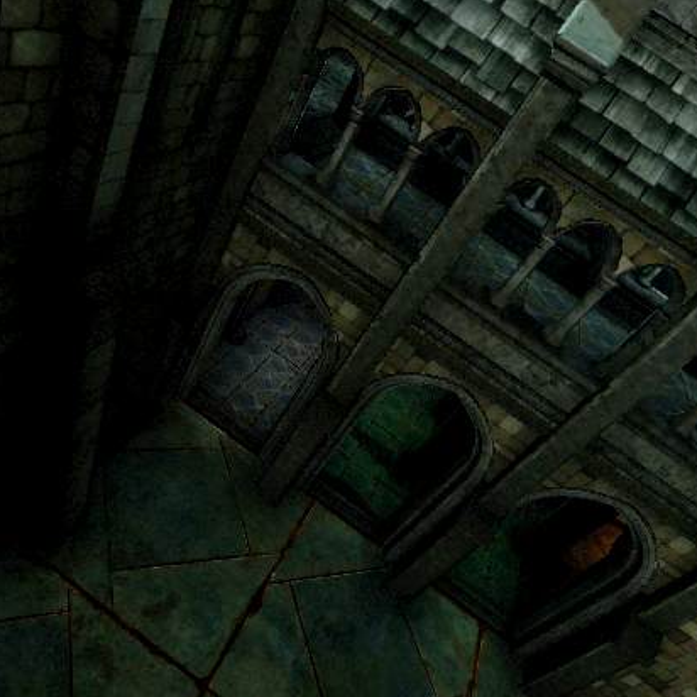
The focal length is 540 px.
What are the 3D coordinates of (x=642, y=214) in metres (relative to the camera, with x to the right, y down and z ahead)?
(3.59, -1.67, 6.58)

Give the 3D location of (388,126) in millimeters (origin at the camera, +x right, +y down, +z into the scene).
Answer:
(937, -5320, 12593)

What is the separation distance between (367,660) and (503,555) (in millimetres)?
4892

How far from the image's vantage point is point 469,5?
21.6 ft

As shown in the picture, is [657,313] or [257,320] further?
[257,320]

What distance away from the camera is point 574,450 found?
8303 mm

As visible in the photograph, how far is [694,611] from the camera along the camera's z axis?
890cm

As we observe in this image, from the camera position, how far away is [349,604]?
34.2 feet

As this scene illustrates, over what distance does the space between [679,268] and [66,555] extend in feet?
32.2

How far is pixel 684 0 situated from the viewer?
21.2 ft

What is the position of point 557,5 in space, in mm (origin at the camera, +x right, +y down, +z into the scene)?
(2627, -4327, 6599)

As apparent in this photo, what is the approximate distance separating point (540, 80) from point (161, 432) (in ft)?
29.8

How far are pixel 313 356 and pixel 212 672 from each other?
26.8ft

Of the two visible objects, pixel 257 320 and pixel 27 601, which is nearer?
pixel 27 601

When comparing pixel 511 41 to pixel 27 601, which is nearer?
pixel 511 41

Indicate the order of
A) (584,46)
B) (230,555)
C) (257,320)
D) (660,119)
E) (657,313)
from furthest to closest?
1. (257,320)
2. (230,555)
3. (657,313)
4. (660,119)
5. (584,46)

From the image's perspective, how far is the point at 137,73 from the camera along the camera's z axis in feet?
14.8

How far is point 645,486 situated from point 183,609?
24.4ft

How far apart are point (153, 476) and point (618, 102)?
9.59 metres

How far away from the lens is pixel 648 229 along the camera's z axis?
22.2 feet

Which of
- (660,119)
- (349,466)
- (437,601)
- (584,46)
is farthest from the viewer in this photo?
(349,466)

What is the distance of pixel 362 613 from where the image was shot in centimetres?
1043

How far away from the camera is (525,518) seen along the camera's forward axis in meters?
14.7
